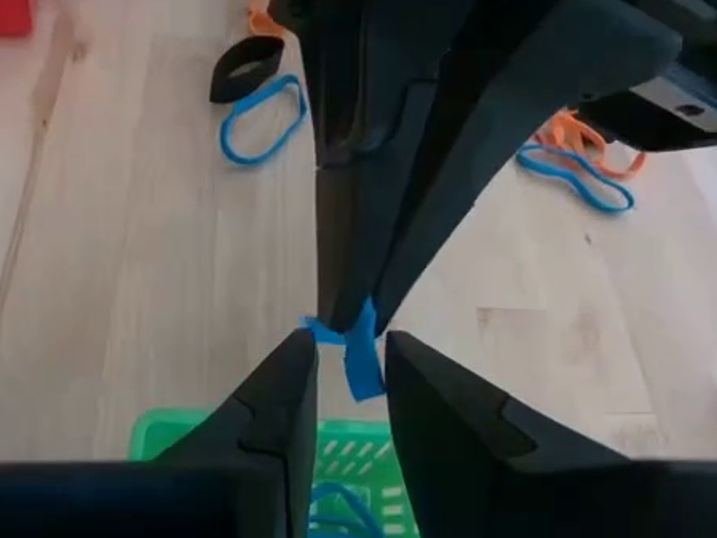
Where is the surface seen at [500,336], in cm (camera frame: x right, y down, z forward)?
(7.5, 3.6, 28.8)

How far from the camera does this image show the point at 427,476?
0.274 ft

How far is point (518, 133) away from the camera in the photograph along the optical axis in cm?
10.8

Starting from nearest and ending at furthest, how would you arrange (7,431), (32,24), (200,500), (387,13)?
(200,500) → (387,13) → (7,431) → (32,24)

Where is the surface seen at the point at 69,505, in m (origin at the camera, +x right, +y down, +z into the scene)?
(-0.020, 0.016, 0.033)

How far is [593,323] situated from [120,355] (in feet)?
0.83

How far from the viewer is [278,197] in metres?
0.29

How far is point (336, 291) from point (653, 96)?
0.313 ft

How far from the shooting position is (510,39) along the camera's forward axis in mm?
101

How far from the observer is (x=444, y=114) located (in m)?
0.11

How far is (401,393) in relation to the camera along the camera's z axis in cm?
9.4

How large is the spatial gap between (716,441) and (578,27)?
285 mm

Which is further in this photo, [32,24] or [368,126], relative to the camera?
[32,24]

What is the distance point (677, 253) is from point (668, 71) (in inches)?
10.42

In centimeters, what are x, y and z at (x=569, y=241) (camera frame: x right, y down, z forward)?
(12.8, -1.7, 33.3)

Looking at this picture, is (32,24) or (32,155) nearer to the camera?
(32,155)

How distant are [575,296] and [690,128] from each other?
17.3 cm

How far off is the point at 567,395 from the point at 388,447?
0.424ft

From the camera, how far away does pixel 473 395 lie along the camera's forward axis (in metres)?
0.08

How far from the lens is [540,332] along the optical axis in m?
0.30

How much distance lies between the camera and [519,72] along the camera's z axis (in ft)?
0.33

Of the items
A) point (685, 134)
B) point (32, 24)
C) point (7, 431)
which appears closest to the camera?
point (685, 134)

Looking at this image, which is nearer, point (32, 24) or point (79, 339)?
point (79, 339)
